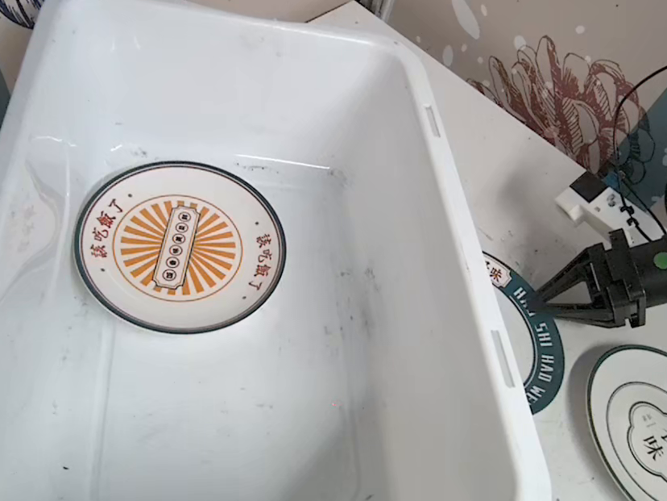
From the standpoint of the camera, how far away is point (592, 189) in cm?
56.0

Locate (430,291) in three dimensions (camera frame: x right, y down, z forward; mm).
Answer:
(72, 29, 398)

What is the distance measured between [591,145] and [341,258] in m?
0.463

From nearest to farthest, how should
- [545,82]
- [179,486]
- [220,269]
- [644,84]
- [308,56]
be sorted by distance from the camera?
[179,486], [220,269], [308,56], [644,84], [545,82]

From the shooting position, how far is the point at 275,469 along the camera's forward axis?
0.409m

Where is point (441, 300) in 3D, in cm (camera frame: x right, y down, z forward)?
(7.7, 3.4, 38.2)

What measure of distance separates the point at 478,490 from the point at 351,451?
0.445ft

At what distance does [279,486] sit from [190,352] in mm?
124

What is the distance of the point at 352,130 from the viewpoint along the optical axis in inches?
21.96

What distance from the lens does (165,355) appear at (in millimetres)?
439

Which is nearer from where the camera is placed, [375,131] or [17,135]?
[17,135]

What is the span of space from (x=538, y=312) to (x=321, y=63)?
31.4 centimetres

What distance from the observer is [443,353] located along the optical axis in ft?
1.220

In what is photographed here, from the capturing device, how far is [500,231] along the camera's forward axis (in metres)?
0.626

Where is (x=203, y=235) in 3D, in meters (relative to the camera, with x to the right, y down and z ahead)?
(-0.118, -0.012, 0.500)

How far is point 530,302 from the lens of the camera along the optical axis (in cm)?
55.4

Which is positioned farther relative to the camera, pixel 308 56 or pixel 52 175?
pixel 308 56

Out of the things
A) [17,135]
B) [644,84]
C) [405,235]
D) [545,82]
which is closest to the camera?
[17,135]

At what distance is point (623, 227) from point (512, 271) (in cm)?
11.6

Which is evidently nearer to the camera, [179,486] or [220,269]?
[179,486]

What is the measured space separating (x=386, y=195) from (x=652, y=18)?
1.423 ft

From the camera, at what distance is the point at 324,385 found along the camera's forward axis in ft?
1.504

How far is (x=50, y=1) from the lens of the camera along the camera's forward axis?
0.426 metres
